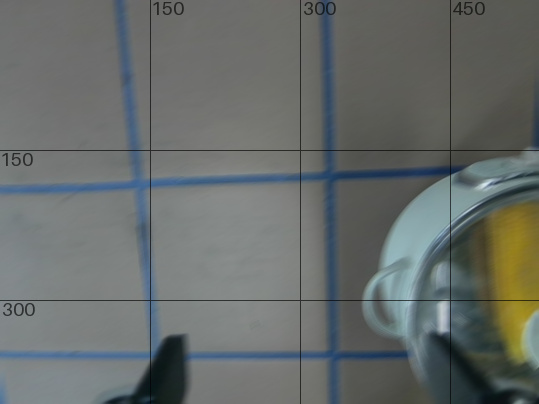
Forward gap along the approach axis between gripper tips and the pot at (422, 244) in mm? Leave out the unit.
209
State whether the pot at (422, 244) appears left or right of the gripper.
right
